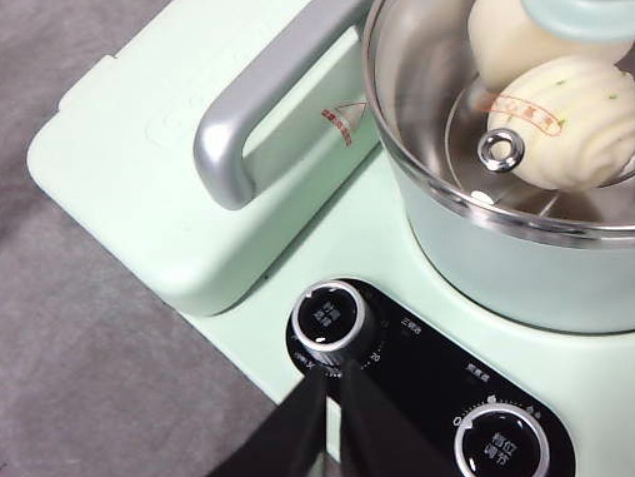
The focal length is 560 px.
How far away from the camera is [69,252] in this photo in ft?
1.318

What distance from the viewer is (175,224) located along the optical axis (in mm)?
270

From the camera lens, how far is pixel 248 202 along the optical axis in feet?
0.858

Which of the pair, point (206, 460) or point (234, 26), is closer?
point (206, 460)

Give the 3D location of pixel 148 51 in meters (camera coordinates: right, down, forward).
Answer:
(-0.100, -0.110, 0.338)

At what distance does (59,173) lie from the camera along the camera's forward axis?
31.0 cm

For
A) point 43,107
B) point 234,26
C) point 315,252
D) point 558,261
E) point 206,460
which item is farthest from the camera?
point 43,107

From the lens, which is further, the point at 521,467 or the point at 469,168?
the point at 469,168

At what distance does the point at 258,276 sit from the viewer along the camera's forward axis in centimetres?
27.5

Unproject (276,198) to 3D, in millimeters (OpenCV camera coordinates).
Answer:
(-19, -19, 264)

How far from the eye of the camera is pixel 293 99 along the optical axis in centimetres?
27.1

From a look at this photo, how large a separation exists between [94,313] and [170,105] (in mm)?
151

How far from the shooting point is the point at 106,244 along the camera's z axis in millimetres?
286

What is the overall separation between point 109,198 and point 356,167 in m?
0.127

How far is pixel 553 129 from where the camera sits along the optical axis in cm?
20.2

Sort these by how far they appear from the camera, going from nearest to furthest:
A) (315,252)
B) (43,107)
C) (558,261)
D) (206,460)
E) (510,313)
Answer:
(558,261)
(510,313)
(315,252)
(206,460)
(43,107)

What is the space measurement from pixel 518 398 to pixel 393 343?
5.5 centimetres

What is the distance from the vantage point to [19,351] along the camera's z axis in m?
0.373

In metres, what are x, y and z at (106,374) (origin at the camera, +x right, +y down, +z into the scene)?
(-0.128, 0.083, 0.346)

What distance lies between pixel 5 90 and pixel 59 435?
1.082 ft

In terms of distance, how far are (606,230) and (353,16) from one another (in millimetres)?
152

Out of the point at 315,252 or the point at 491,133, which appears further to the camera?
the point at 315,252
